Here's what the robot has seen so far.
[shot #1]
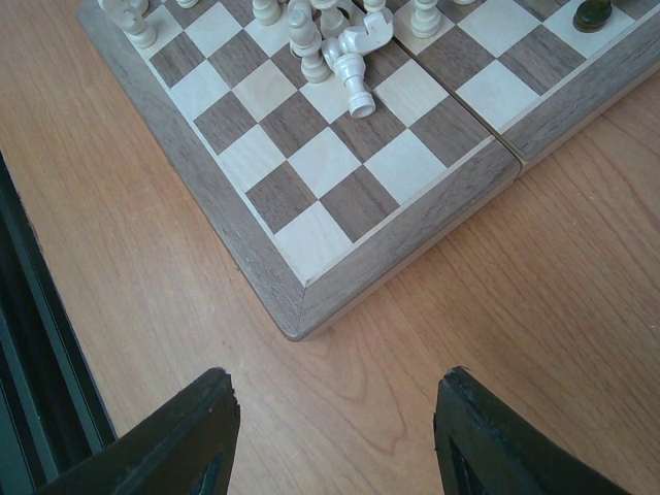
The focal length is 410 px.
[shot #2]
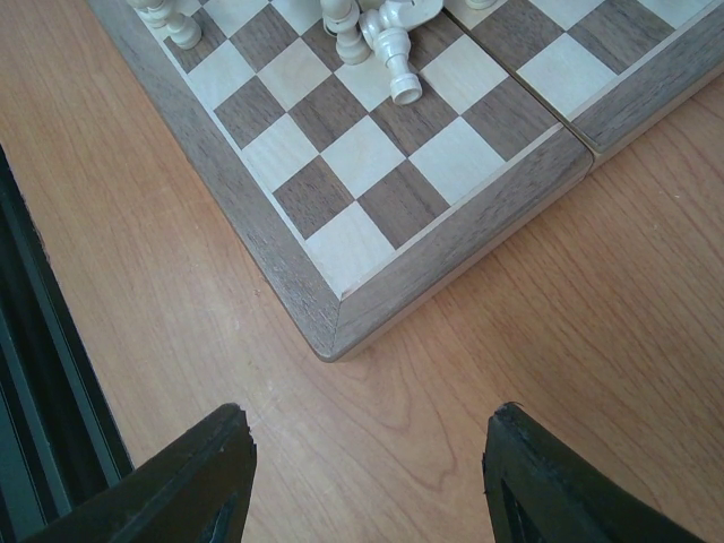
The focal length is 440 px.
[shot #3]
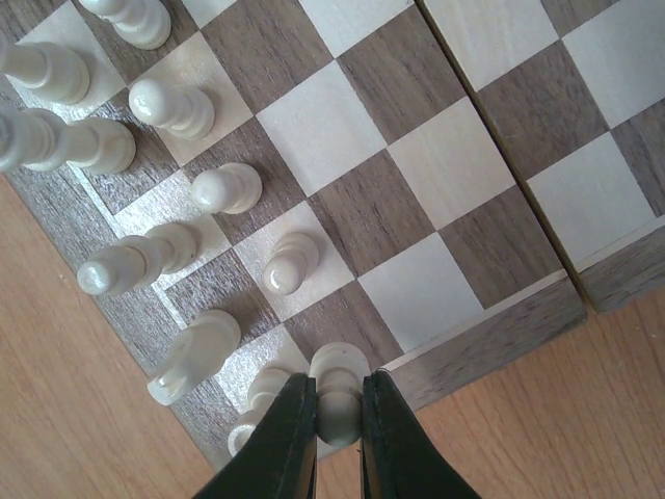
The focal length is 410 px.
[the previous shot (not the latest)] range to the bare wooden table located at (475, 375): 0.20m
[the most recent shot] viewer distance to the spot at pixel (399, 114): 0.12m
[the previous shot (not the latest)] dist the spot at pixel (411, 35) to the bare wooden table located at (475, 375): 0.16m
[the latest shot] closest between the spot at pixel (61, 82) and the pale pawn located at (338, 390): The pale pawn located at (338, 390)
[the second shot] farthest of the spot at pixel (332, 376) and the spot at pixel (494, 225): The spot at pixel (332, 376)
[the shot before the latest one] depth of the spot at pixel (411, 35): 0.21m
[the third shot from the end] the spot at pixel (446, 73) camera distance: 0.21m
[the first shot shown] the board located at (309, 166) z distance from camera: 0.22m
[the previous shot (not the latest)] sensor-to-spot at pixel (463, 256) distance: 0.19m
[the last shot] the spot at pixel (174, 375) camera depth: 0.10m
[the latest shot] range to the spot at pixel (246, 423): 0.12m
